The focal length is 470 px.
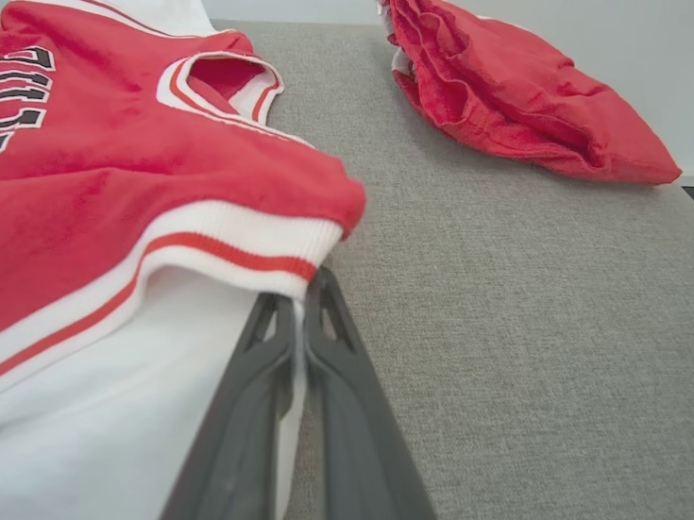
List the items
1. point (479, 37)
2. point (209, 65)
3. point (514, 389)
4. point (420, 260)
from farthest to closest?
point (209, 65), point (479, 37), point (420, 260), point (514, 389)

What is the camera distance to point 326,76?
298mm

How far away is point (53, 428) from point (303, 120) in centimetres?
19.5

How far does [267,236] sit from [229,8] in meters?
0.520

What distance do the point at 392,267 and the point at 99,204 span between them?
4.56 inches

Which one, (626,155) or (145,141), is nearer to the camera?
(145,141)

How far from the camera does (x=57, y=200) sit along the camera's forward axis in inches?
4.99

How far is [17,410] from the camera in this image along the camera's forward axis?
11.7cm

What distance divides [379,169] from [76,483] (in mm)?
182

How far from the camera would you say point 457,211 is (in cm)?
22.6

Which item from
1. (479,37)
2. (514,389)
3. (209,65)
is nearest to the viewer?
(514,389)

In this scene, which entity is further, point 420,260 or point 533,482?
point 420,260

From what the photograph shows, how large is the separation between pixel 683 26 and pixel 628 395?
0.638 metres

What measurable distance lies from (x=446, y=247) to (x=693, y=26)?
2.076ft

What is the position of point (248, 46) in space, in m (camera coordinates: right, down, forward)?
(-0.065, -0.142, 0.296)

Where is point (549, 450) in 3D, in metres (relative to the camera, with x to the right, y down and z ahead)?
(0.067, 0.063, 0.161)

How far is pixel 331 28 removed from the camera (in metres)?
0.376

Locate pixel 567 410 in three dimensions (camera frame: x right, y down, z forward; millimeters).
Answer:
(77, 53, 171)

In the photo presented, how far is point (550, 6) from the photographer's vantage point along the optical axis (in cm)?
55.9

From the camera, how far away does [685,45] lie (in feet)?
2.024

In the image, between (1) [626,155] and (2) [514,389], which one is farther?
(1) [626,155]

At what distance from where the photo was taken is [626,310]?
0.675 feet

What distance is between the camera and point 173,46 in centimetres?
25.5
